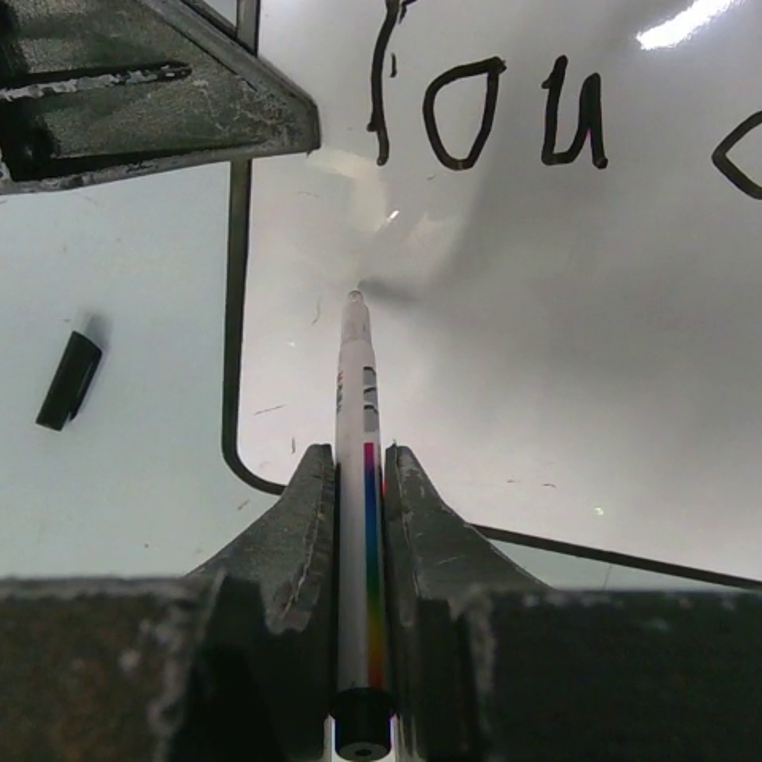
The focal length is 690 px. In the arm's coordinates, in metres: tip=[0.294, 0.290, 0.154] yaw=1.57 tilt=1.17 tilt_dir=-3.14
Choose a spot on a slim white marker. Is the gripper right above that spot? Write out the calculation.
Slim white marker: at (359, 397)
Spot straight below the gripper: (365, 461)
Gap right in the image ~ -0.002 m
Gap up in the image ~ 0.015 m
Image right, in the arm's axes = (cos(yaw), sin(yaw)) = (cos(1.57), sin(1.57)) = (0.001, 1.000)
Image up, in the arm's axes = (-sin(yaw), cos(yaw)) = (-1.000, 0.001)
Move = gap right * image right + gap up * image up = -0.002 * (0.001, 1.000) + 0.015 * (-1.000, 0.001) = (-0.015, -0.002) m
New position = tip + move = (0.294, 0.290) + (-0.015, -0.002) = (0.279, 0.288) m
Distance to move = sqrt((-0.015)**2 + (-0.002)**2) = 0.015 m
Lined up (within 0.02 m)? 0.015 < 0.02, so yes
